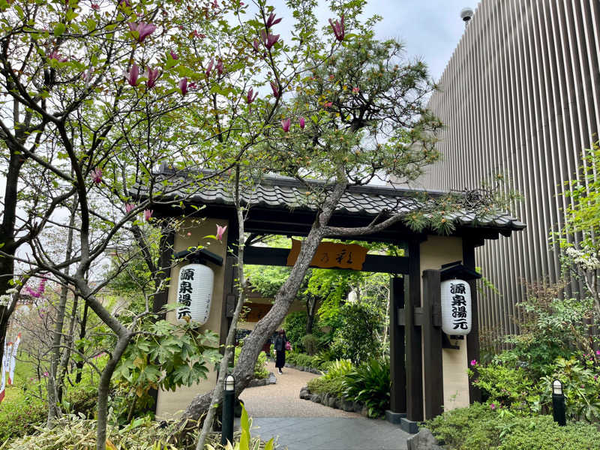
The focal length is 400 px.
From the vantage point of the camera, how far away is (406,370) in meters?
6.33

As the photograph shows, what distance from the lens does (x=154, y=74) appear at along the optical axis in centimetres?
197

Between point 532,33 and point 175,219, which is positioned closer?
point 175,219

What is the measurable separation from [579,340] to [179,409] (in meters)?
5.70

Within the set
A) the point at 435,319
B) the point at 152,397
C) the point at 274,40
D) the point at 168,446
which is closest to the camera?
the point at 274,40

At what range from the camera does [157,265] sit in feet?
20.0

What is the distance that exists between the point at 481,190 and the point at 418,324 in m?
2.16

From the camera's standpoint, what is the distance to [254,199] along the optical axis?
17.2ft

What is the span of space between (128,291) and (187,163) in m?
5.56

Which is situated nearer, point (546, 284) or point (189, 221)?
point (189, 221)

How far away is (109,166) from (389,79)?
3825 mm

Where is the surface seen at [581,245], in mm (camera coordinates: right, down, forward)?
(4364, 320, 6133)

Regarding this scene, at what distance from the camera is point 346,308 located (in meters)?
9.23

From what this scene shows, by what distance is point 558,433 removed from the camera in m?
3.55

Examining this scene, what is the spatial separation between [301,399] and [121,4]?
825 centimetres

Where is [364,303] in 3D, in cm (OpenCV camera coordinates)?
(175, 212, 1069)

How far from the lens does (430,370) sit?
561cm

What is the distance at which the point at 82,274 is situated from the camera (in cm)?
213

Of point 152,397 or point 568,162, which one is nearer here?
point 152,397

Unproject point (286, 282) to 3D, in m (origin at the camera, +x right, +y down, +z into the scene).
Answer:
(-0.14, 0.63, 4.35)

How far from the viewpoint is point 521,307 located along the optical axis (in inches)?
322

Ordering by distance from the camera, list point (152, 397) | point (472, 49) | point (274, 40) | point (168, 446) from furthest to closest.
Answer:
point (472, 49), point (152, 397), point (168, 446), point (274, 40)

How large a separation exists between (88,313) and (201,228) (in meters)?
3.61
